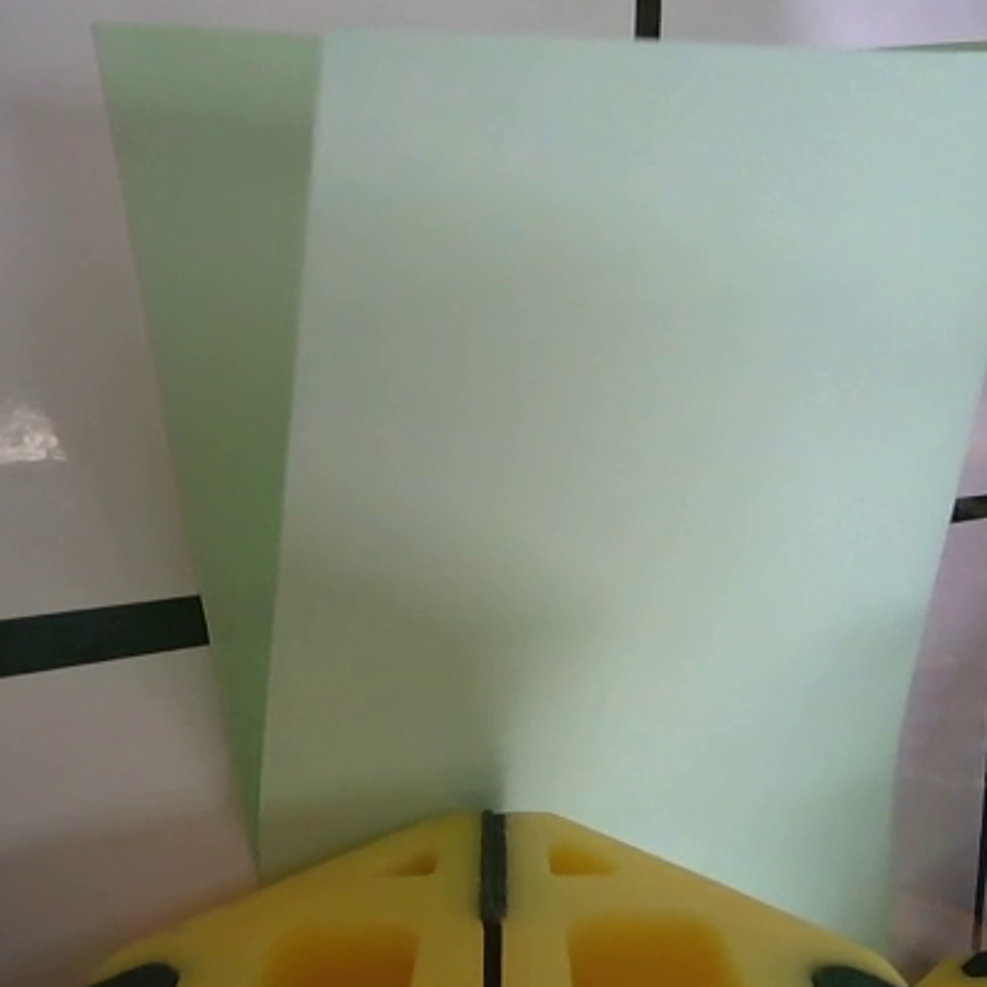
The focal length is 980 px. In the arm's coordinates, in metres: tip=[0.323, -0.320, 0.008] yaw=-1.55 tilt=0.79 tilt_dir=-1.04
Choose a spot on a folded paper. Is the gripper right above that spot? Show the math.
Folded paper: at (632, 398)
Going straight down, the gripper lands at: (475, 847)
Offset right in the image ≈ 0.012 m
Offset up in the image ≈ 0.044 m
Image right, in the arm's axes = (cos(yaw), sin(yaw)) = (cos(-1.55), sin(-1.55)) = (0.021, -1.000)
Image up, in the arm's axes = (-sin(yaw), cos(yaw)) = (1.000, 0.021)
Move = offset right × image right + offset up × image up = 0.012 × (0.021, -1.000) + 0.044 × (1.000, 0.021) = (0.044, -0.011) m
New position = tip + move = (0.323, -0.320) + (0.044, -0.011) = (0.367, -0.331) m
Distance to move = √(0.044² + (-0.011)²) = 0.045 m
Lined up (within 0.02 m)? 0.045 ≥ 0.02, so no
